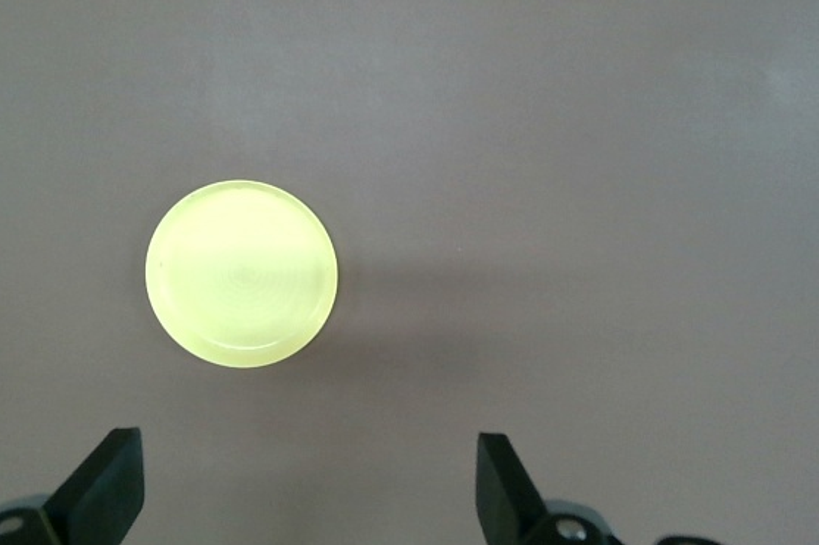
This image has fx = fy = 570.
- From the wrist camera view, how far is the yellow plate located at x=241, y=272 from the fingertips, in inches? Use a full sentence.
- The gap between the jaw tips and the yellow plate located at x=241, y=272 is about 16.3in.
